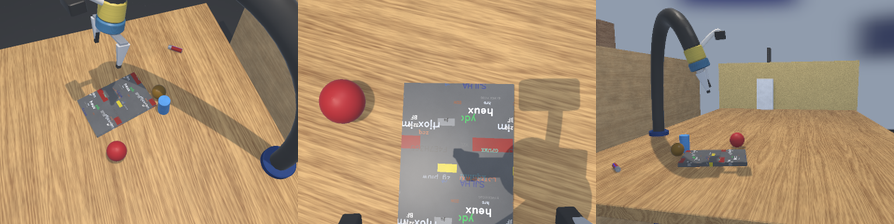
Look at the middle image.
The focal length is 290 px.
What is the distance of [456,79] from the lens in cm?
38.0

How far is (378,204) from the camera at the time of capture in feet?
1.213

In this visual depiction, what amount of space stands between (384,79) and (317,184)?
16.8cm

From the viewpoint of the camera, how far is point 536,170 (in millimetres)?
361

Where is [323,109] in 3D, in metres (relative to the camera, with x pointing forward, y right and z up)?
(0.337, -0.149, 0.003)

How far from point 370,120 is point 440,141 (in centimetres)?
10.1

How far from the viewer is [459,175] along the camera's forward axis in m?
0.354

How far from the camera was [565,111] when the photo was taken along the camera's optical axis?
36.6cm

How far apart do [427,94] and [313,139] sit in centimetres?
17.0

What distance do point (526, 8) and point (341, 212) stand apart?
364 millimetres

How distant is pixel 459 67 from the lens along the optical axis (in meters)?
0.381

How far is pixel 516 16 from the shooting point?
383mm

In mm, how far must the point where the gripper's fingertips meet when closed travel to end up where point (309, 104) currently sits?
324

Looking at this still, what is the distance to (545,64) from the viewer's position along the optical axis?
0.373 meters

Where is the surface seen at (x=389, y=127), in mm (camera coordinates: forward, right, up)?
(379, -76, -21)

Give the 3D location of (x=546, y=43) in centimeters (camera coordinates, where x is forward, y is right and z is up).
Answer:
(37.6, 12.9, 8.8)

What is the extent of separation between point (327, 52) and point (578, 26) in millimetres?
341

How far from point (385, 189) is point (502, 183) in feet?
0.495

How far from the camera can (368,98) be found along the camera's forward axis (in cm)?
38.5
